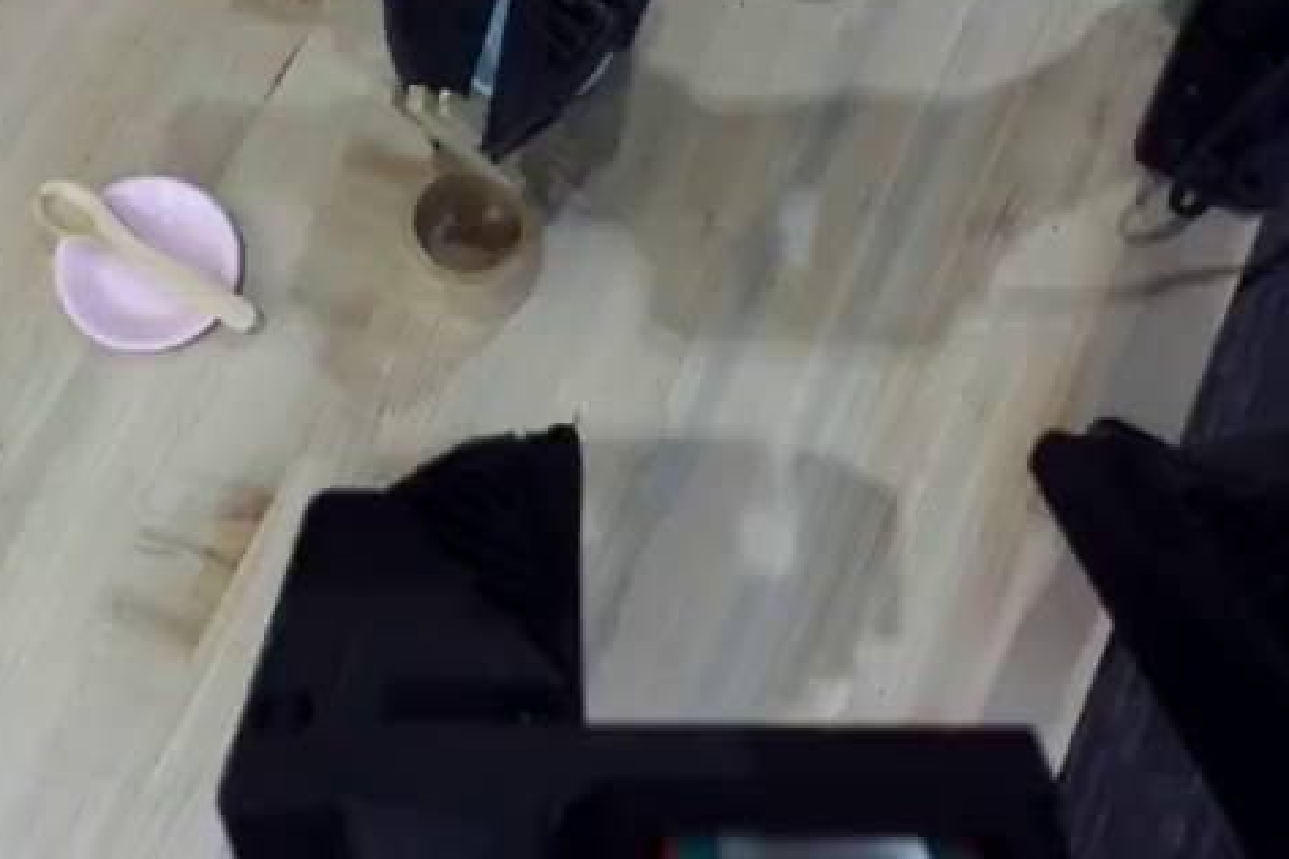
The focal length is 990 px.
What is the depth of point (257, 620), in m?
0.423
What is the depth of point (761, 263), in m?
0.460
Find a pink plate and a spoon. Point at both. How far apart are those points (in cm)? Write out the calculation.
Pink plate: pixel (121, 309), depth ≈ 43.7 cm
Spoon: pixel (74, 214), depth ≈ 43.6 cm
Gap across the image ≈ 4.6 cm
Depth gap = 43.7 - 43.6 = 0.1 cm
Distance = √(gap across the image² + depth gap²) = √(4.6² + 0.1²) = 4.6 cm
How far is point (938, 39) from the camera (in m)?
0.481
